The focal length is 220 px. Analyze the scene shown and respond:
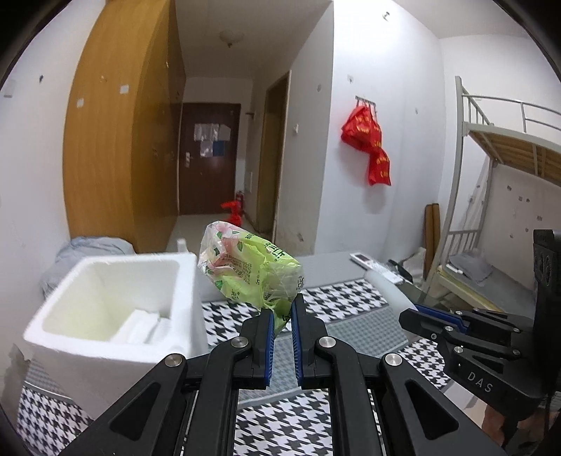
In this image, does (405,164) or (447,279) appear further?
(405,164)

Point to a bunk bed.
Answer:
(488, 175)

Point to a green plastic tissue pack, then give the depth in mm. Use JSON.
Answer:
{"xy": [245, 268], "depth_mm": 118}

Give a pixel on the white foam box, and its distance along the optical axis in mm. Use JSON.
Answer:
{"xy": [102, 302], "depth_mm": 215}

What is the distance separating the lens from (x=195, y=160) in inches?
133.06

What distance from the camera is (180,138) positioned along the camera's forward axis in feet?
10.228

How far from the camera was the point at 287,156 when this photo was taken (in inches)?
77.17

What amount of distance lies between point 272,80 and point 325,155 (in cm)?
176.8

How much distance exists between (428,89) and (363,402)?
2616 mm

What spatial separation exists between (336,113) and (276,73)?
156.6 cm

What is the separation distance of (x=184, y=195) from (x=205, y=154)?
823mm

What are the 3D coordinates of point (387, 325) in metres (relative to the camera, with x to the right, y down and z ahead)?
(0.217, 0.168, 0.386)

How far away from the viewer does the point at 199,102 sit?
9.790ft

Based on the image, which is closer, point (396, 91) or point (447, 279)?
point (447, 279)

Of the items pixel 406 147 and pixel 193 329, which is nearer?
pixel 193 329

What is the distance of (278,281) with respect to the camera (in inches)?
4.26

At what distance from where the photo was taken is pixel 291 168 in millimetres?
1903

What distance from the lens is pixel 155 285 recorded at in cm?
23.1

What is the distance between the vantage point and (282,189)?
2133 mm

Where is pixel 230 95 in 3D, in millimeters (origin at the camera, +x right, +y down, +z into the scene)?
(-921, -2646, 3118)
